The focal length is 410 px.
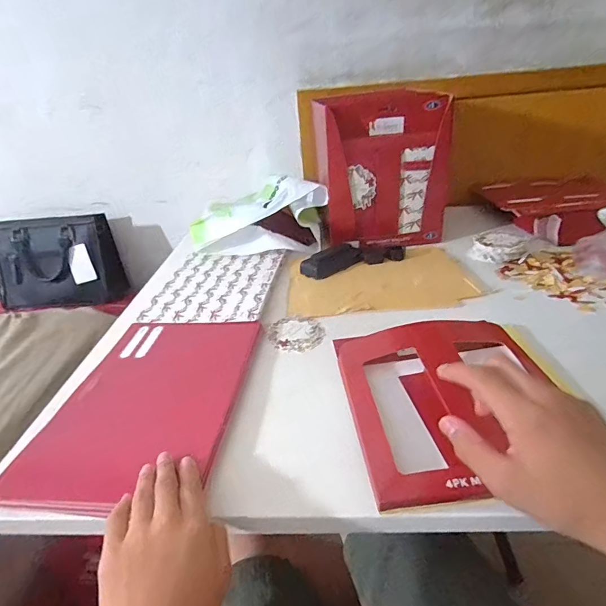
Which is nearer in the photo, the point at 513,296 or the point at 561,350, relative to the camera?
the point at 561,350

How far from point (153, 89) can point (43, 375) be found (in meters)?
0.635

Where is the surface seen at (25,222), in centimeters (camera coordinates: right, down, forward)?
(-62.0, -18.0, 91.6)

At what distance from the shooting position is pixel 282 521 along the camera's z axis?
319mm

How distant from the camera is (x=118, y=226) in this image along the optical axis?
100.9 centimetres

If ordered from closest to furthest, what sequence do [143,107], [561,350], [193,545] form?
[193,545], [561,350], [143,107]

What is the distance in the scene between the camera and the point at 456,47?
0.841m

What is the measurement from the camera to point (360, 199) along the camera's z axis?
2.270 feet

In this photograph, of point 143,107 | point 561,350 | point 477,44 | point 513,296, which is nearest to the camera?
point 561,350

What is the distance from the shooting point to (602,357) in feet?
1.461

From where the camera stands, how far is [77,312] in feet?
2.700

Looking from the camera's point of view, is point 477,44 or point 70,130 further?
point 70,130

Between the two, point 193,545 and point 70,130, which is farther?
point 70,130

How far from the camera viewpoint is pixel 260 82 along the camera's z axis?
0.869 m

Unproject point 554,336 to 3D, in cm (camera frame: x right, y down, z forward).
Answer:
(29.6, 3.9, 48.3)

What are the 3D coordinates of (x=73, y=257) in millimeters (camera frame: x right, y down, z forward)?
(-518, -104, 925)

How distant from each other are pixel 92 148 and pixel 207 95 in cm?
31.5

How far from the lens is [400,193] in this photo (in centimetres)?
69.4

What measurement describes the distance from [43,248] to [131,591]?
0.890 meters

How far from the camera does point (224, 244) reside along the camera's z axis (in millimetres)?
748

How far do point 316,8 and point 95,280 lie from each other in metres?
0.734

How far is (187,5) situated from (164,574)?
96.5 cm

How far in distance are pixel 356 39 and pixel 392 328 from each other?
65.3cm
